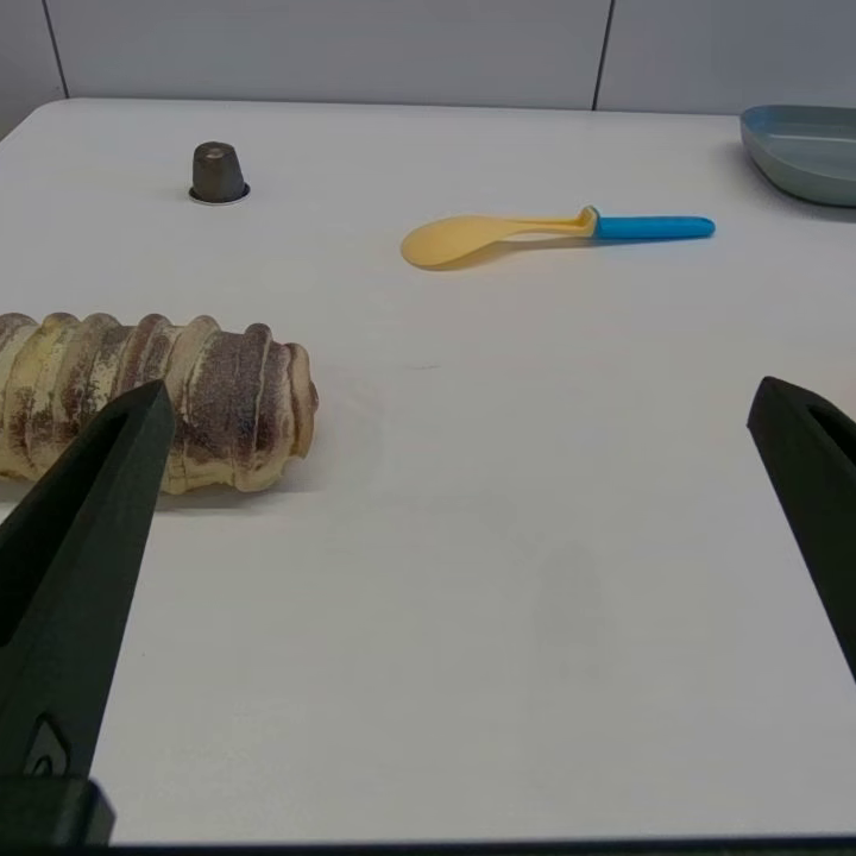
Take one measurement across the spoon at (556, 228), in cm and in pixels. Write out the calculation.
True span ~ 15.1 cm
Edges: (400, 246), (671, 216)
Span in pixels = sqrt((671 - 400)**2 + (246 - 216)**2) = 273 px
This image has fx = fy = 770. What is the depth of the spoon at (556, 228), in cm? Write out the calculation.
Distance from the camera = focal length * true span / span in pixels = 770 * 15.1 / 273 = 42.6 cm
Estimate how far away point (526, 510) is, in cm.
26.4
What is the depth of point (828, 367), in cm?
33.4
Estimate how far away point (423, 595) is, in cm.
23.5
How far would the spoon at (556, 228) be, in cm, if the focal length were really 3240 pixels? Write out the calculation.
Distance from the camera = focal length * true span / span in pixels = 3240 * 15.1 / 273 = 179.2 cm
